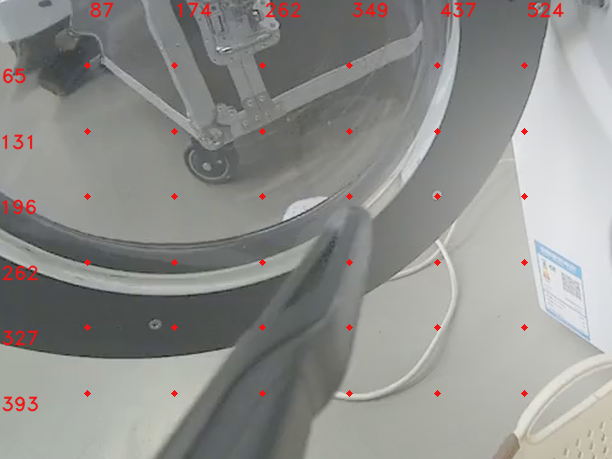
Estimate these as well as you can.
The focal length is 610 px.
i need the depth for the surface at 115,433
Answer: About 0.828 meters.
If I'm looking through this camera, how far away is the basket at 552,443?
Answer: Maybe 0.455 meters.
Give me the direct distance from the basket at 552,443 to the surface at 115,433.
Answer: I get 0.562 meters.
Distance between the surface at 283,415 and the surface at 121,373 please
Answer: I get 0.881 meters.
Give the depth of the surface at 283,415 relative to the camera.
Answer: Roughly 0.080 meters.
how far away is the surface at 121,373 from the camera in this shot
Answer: The depth is 0.911 meters.
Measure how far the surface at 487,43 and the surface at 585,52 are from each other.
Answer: 0.099 meters or so.
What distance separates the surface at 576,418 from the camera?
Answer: It's roughly 0.455 meters from the lens.
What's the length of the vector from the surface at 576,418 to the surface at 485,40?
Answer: Around 0.305 meters, point to point.
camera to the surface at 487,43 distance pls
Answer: About 0.396 meters from the camera.
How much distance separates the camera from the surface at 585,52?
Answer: Roughly 0.431 meters.
